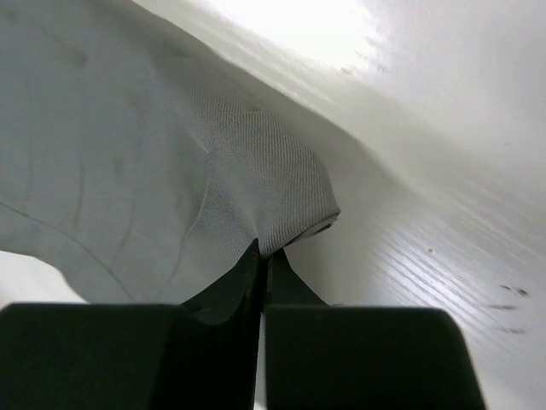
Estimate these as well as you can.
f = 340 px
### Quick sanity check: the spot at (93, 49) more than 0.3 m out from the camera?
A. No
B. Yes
A. No

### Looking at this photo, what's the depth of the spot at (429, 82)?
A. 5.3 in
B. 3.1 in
A. 5.3 in

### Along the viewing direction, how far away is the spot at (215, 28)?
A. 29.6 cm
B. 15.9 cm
B. 15.9 cm

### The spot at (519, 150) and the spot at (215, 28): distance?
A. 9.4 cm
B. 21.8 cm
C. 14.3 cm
C. 14.3 cm

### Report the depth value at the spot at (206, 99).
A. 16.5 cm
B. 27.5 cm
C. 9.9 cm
A. 16.5 cm

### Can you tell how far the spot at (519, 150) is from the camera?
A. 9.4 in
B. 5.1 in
B. 5.1 in

